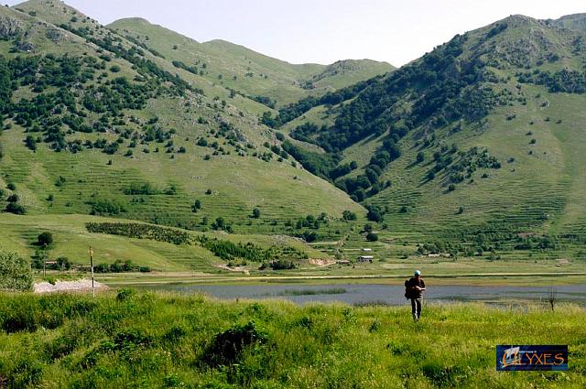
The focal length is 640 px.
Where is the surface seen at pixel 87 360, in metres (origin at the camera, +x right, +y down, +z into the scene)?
(-8.12, 6.55, 25.45)

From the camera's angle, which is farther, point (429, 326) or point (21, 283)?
point (21, 283)

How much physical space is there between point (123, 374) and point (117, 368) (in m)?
0.57

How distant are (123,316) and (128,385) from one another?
679 cm

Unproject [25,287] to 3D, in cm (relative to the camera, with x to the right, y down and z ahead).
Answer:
(-2811, 980, 6762)

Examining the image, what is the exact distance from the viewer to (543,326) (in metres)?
25.1

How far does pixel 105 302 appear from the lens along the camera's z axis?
3092 cm

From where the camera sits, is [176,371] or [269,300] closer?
[176,371]

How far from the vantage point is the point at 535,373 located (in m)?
20.2

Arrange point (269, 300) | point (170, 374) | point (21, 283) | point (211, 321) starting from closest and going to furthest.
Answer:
point (170, 374), point (211, 321), point (269, 300), point (21, 283)

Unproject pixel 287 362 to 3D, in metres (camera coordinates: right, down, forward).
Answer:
(-0.18, 6.02, 23.02)

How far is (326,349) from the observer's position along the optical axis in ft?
77.6

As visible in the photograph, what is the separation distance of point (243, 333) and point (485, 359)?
8.73m

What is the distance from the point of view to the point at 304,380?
70.4 ft

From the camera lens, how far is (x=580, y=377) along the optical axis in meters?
19.4

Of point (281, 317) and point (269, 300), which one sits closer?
point (281, 317)

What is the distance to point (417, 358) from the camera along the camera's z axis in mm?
22469

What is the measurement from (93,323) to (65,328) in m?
1.50

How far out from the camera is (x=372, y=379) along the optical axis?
20797 mm

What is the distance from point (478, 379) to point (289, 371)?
6.30 meters

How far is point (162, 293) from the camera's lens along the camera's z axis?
107ft

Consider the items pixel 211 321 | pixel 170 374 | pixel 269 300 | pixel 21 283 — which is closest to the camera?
pixel 170 374

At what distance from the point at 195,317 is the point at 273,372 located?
6078 millimetres
